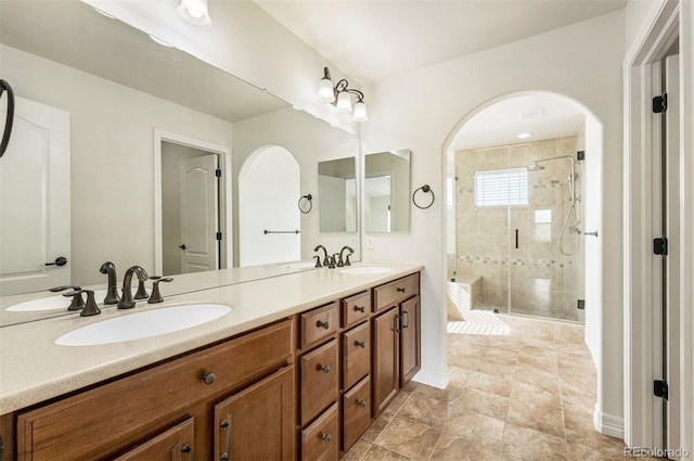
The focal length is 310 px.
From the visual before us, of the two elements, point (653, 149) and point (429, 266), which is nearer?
point (653, 149)

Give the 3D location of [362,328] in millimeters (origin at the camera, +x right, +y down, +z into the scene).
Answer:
(85, 526, 1682)

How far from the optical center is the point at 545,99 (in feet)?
9.52

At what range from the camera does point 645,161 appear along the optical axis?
1614mm

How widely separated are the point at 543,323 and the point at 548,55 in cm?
312

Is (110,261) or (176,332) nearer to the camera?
(176,332)

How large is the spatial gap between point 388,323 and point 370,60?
1886mm

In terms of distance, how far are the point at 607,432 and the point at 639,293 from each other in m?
0.84

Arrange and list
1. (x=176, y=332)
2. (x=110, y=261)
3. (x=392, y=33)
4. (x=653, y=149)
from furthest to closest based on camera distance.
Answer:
(x=392, y=33) → (x=653, y=149) → (x=110, y=261) → (x=176, y=332)

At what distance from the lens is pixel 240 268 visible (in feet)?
5.66

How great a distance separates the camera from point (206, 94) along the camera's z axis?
1.54 metres

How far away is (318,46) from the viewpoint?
215cm

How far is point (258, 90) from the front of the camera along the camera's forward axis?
1.78 meters

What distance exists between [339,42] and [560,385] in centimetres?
293

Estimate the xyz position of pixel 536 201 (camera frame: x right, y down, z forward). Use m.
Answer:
(2.64, -0.41, 4.36)

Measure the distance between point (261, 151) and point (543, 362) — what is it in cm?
288

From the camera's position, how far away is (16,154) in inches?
38.3

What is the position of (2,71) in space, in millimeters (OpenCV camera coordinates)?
(-1027, -476, 931)

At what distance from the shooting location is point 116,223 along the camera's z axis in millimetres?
1210

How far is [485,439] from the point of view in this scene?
1.75 m

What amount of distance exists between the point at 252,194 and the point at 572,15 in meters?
2.17

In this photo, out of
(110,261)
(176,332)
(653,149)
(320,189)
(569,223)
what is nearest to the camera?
(176,332)
